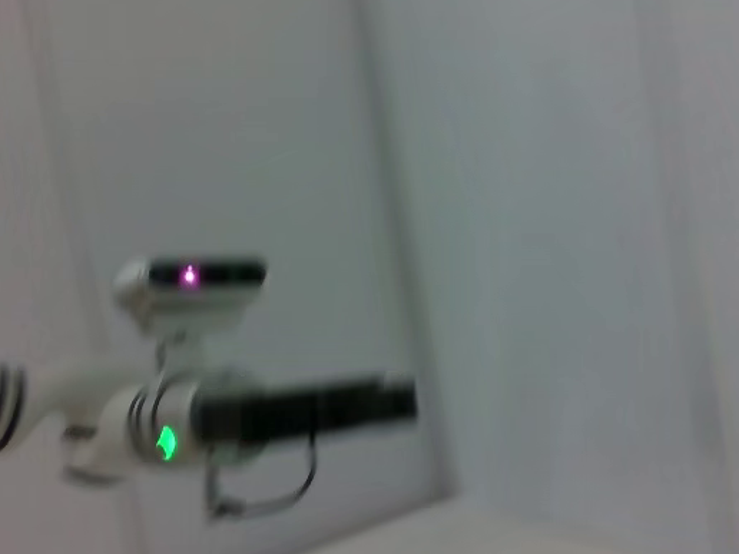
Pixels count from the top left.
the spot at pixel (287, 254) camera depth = 0.796 meters
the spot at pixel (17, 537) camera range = 0.667 meters
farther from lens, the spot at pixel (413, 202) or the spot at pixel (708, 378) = The spot at pixel (413, 202)
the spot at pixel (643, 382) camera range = 0.631 meters
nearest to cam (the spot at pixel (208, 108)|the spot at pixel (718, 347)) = The spot at pixel (718, 347)
